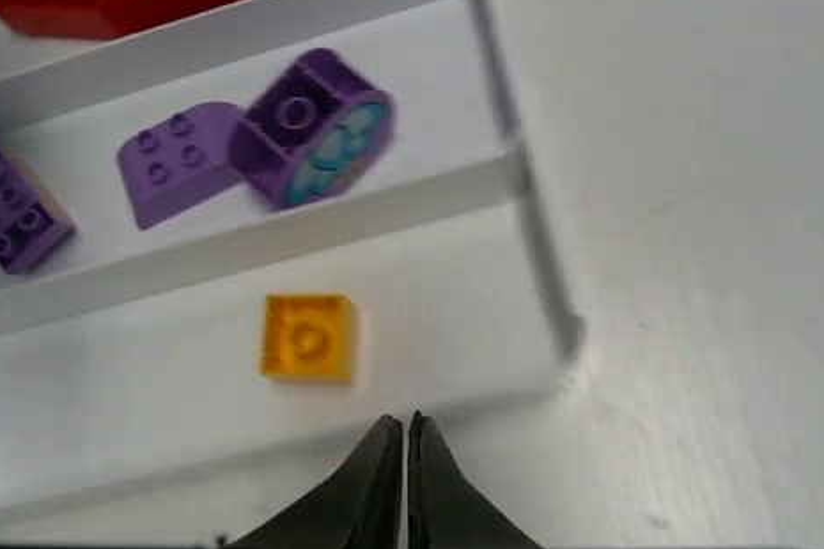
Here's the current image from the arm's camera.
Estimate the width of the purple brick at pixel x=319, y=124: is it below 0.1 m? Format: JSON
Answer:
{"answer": true}
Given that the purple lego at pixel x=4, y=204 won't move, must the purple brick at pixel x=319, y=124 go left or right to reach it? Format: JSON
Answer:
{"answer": "left"}
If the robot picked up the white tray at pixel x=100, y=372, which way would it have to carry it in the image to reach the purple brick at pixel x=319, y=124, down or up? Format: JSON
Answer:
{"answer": "up"}
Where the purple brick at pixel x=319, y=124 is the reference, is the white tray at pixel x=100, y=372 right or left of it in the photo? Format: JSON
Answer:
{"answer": "left"}
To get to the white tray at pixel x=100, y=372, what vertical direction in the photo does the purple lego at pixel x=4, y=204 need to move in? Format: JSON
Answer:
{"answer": "down"}
